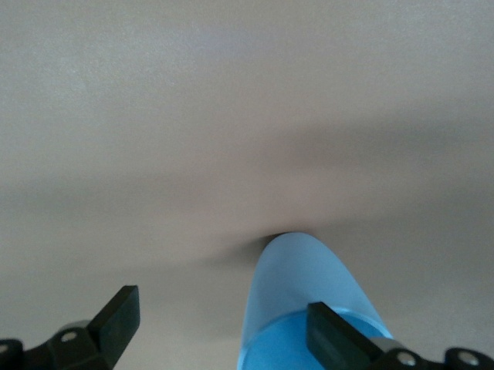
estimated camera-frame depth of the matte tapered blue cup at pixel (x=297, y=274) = 16.9 centimetres
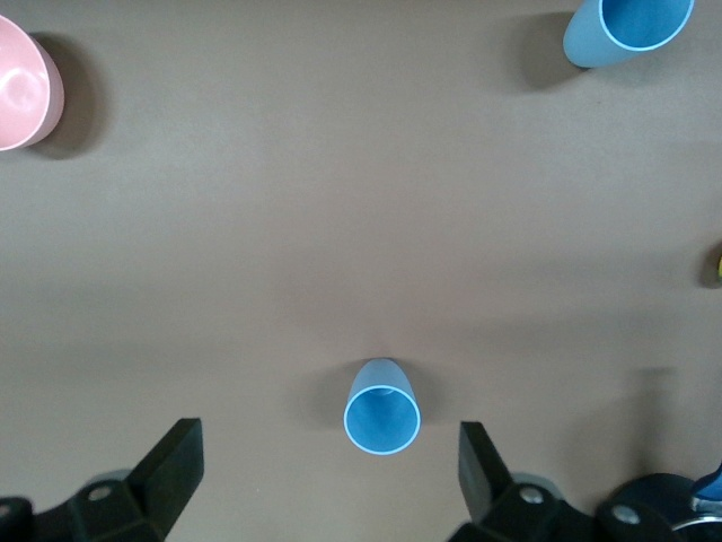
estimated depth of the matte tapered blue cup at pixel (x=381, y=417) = 50.9 centimetres
